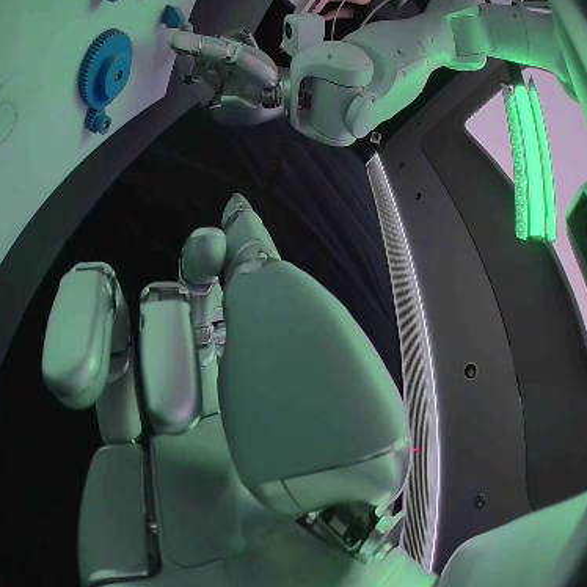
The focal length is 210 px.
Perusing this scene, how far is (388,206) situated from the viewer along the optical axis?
2.149 meters

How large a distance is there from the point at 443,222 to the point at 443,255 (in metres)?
0.265

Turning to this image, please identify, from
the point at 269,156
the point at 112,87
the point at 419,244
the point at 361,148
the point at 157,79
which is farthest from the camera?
the point at 361,148

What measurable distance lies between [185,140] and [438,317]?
5.848ft

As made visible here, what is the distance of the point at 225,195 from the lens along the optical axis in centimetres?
74.3

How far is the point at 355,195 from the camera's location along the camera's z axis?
1879mm

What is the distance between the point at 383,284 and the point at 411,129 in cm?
194.0

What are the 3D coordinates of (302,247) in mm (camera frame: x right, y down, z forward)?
(42, -173, 984)

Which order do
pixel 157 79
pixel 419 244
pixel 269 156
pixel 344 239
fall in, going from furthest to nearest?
pixel 419 244 → pixel 344 239 → pixel 269 156 → pixel 157 79

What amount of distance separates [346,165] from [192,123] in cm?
171.8

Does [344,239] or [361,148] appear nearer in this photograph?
[344,239]

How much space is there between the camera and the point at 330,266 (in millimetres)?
1112

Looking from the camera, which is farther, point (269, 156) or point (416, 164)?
point (416, 164)

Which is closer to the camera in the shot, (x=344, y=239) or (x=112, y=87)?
(x=112, y=87)

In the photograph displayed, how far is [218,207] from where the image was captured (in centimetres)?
70.4

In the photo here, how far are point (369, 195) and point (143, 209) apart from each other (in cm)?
232.2

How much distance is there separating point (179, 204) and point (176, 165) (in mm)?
150

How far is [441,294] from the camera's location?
1.435 metres

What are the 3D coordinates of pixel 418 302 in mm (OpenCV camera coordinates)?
(1001, 59, 1562)

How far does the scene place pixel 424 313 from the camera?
150.7cm

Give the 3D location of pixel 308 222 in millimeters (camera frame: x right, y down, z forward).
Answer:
(83, -301, 1102)

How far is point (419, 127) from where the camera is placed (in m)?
2.120

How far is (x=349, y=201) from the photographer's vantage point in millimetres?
1677
